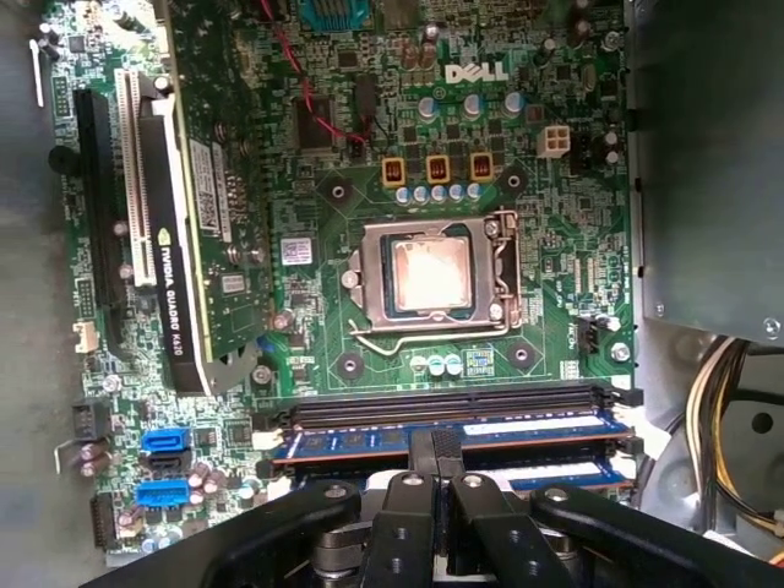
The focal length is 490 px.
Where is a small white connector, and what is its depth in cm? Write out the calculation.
Location: (554, 141)
Opposite edges: (553, 125), (553, 158)
Span in pixels = 158 − 125 = 33 px
True span ≈ 1.3 cm
Depth = focal length × true span ÷ span in pixels = 490 × 1.3 ÷ 33 = 19.3 cm
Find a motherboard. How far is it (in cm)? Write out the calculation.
Location: (341, 201)
Opposite edges: (73, 283), (630, 265)
Span in pixels = √((630 − 73)² + (283 − 265)²) = 557 px
True span ≈ 24.3 cm
Depth = focal length × true span ÷ span in pixels = 490 × 24.3 ÷ 557 = 21.4 cm
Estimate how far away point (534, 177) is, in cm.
20.6
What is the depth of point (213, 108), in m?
0.156
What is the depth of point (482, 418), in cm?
20.3
